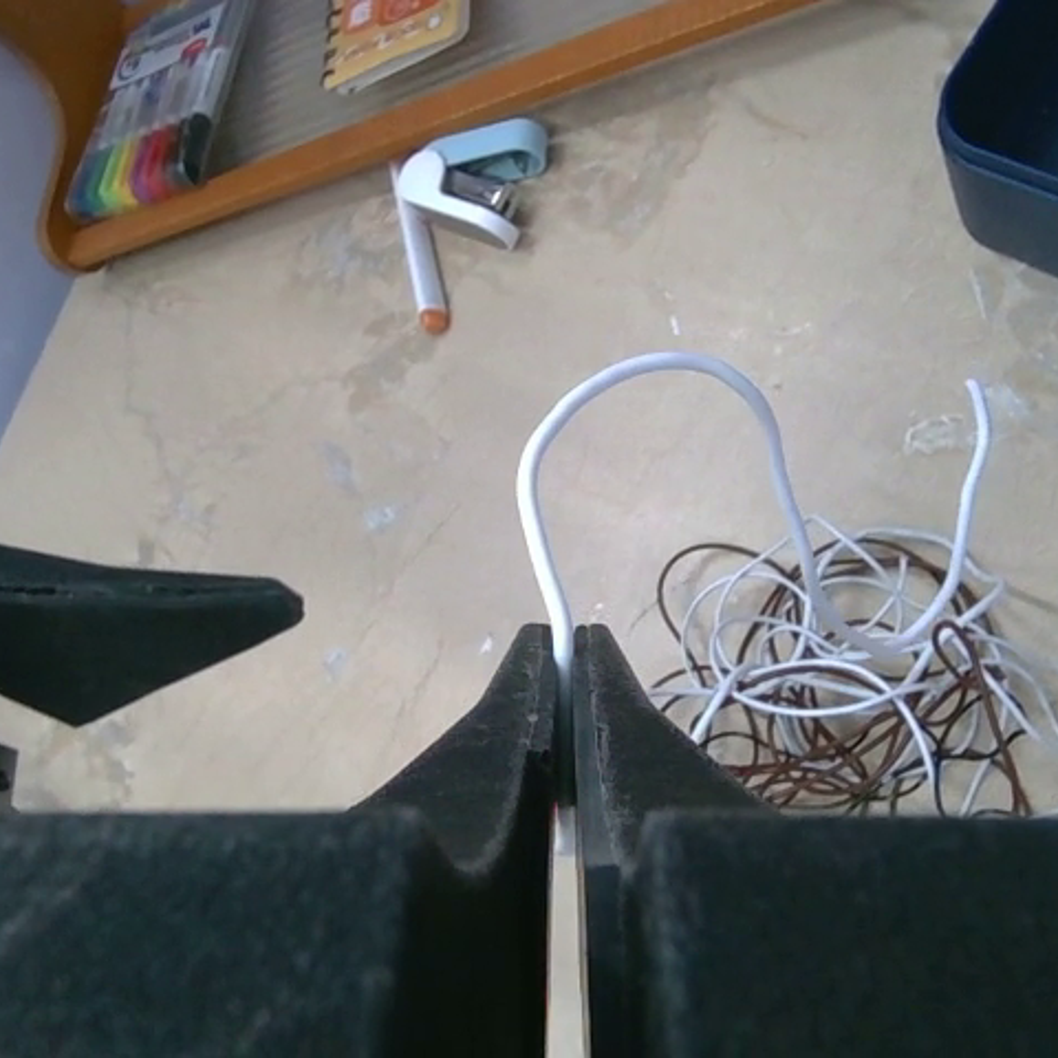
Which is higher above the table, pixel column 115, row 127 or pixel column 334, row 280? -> pixel column 115, row 127
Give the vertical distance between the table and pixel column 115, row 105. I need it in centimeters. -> 3.4 cm
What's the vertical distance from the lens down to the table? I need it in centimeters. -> 33.1 cm
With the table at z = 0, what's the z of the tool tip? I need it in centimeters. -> 20.1 cm
